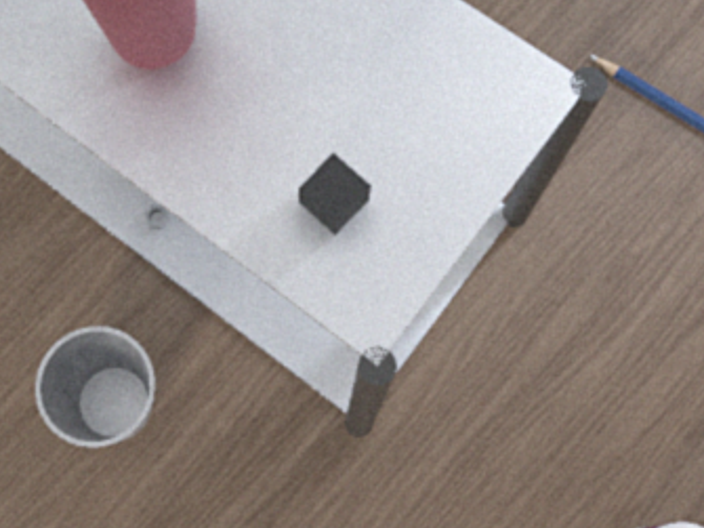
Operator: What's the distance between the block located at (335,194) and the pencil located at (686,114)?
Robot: 39.7 cm.
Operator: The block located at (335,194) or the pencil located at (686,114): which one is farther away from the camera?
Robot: The pencil.
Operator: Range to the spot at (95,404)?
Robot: 85.0 cm.
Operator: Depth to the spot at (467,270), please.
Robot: 88.0 cm.
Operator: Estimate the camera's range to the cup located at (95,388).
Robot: 85.2 cm.
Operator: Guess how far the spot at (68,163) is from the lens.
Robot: 88.9 cm.
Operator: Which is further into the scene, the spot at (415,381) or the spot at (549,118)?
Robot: The spot at (415,381).
